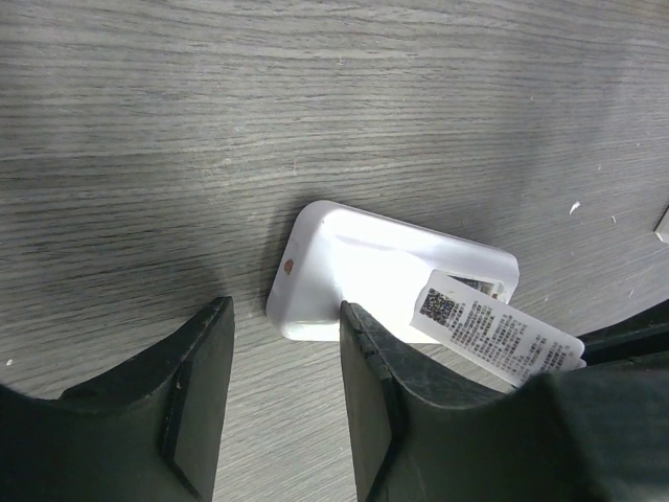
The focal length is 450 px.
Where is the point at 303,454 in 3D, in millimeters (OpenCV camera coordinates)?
(-15, 94, 207)

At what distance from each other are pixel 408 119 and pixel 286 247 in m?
0.07

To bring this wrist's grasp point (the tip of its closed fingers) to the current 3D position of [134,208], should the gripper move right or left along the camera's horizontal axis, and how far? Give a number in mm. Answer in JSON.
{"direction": "left", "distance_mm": 37}

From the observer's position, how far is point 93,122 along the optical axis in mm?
104

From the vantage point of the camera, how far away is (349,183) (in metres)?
0.16

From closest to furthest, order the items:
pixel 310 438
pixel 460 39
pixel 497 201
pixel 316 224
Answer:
pixel 316 224, pixel 460 39, pixel 310 438, pixel 497 201

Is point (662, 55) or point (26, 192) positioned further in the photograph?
point (662, 55)

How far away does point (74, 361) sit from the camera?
12.3 cm

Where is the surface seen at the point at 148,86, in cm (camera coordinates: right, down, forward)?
(-4.7, -4.1, 10.9)

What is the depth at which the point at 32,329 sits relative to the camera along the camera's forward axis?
112mm

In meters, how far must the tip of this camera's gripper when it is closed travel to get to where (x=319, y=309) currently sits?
0.01

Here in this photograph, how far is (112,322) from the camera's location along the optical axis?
0.412 ft

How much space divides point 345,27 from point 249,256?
0.08 m

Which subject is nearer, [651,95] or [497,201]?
[497,201]

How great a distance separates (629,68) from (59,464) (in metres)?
0.31

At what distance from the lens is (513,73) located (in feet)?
0.65

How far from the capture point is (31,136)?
97 mm

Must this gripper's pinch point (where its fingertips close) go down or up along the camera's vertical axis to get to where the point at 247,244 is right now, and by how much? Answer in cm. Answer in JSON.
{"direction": "up", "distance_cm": 2.1}

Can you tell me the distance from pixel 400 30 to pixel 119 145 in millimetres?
99

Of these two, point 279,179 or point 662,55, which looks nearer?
point 279,179

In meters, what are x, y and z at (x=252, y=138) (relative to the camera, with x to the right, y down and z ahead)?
(-0.025, -0.033, 0.133)

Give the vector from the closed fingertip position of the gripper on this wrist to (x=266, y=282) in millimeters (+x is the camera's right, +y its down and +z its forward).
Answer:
(-7, -8, 8)

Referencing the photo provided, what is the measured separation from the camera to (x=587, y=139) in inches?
10.27

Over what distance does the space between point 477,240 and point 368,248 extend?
95 millimetres

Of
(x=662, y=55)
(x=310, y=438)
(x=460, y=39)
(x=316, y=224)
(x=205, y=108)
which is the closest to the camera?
(x=205, y=108)

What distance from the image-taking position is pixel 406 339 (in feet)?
0.63

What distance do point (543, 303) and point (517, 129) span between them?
0.14 metres
